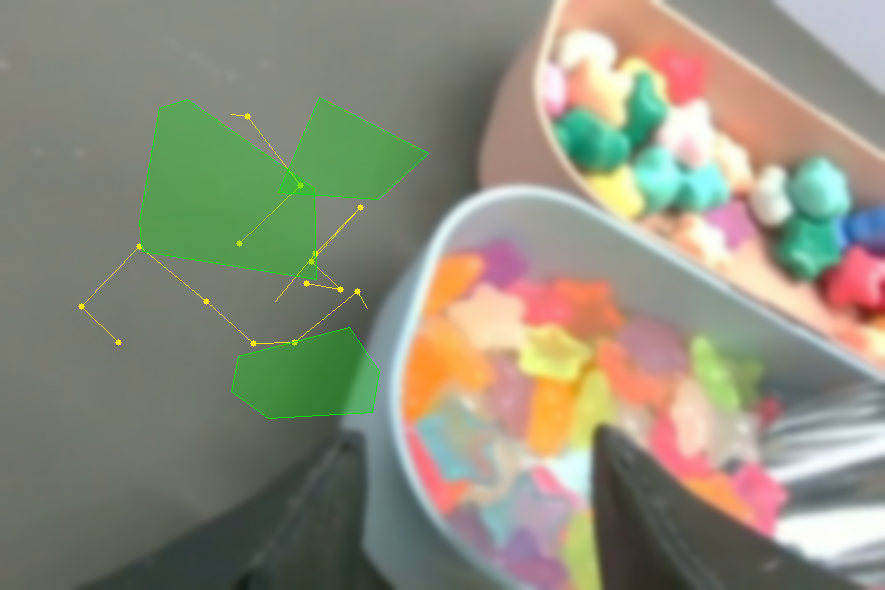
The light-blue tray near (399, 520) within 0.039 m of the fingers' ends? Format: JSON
{"value": true}
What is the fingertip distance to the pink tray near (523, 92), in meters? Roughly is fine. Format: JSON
{"value_m": 0.12}
